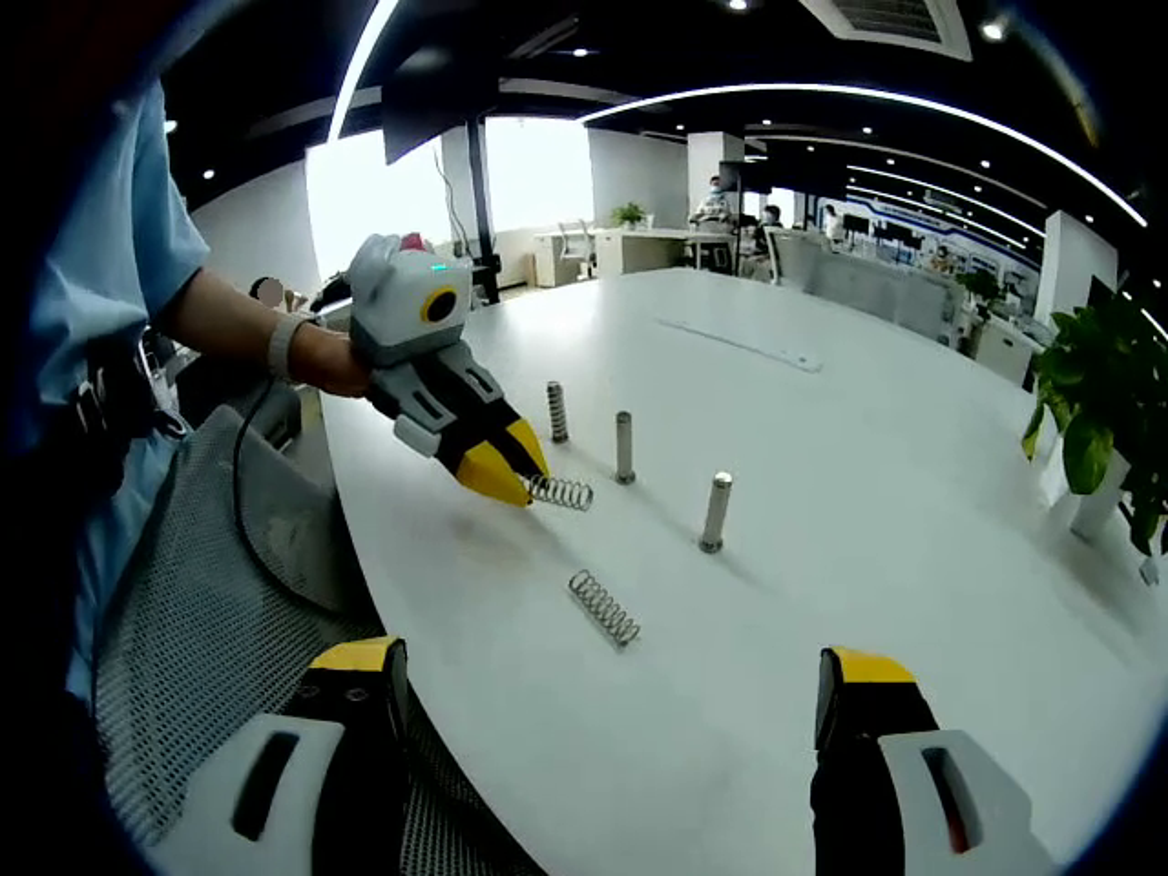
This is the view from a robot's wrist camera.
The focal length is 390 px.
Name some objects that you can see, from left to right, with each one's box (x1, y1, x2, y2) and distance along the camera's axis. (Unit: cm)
1. wristwatch: [266, 314, 314, 380], 20.3 cm
2. white office desk: [325, 270, 1168, 876], 18.3 cm
3. white office desk: [533, 228, 584, 288], 423.2 cm
4. metal pin: [548, 381, 569, 443], 33.8 cm
5. white office desk: [595, 228, 735, 279], 344.7 cm
6. green potted plant: [611, 203, 646, 230], 366.6 cm
7. metal pin: [615, 411, 635, 485], 28.9 cm
8. metal pin: [699, 473, 734, 553], 25.0 cm

